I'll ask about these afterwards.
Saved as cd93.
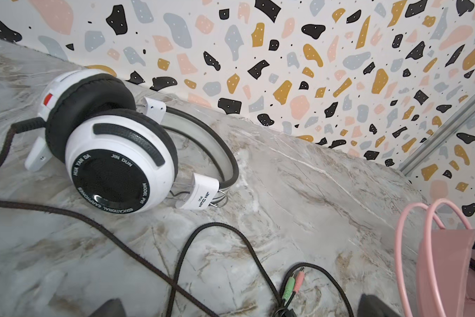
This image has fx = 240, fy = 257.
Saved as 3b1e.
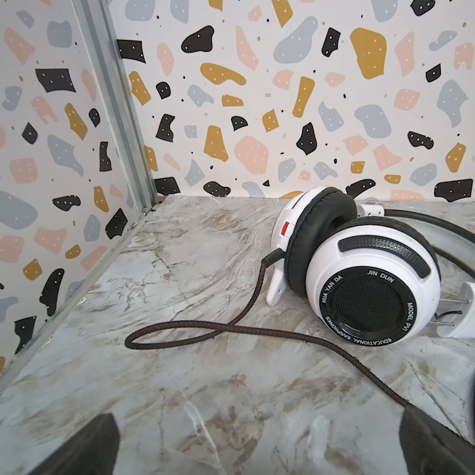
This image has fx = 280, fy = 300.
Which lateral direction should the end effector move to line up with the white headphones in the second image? right
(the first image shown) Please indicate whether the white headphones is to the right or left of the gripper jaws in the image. left
